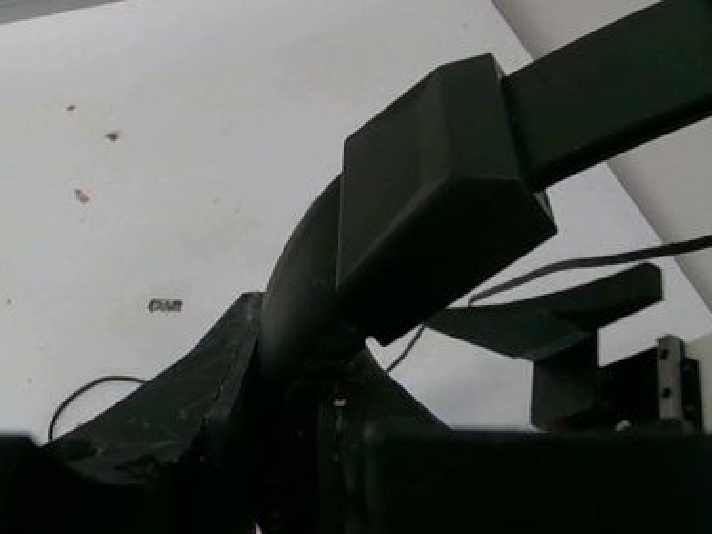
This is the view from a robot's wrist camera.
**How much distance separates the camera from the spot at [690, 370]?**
About 35.1 cm.

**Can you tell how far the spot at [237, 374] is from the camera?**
Somewhere near 10.7 cm.

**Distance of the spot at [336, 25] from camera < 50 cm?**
no

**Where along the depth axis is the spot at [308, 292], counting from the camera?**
Estimated at 9.7 cm.

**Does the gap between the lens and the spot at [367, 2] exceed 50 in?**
no

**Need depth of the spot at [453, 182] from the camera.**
Close to 7.6 cm.

